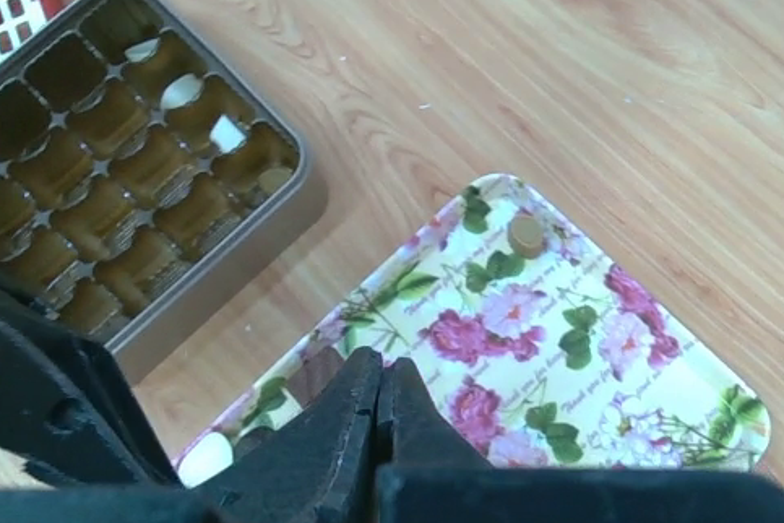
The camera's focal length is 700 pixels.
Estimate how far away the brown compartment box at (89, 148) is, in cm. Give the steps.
Real size ≈ 19.4 cm
Endpoints: (5, 61), (231, 294)
Size in the image = √((231 - 5)² + (294 - 61)²) = 325 px
Distance from the camera = focal length · real size / size in the image = 700 · 19.4 / 325 = 41.8 cm
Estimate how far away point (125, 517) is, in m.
0.033
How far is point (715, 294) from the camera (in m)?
0.395
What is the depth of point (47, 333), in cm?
16.7
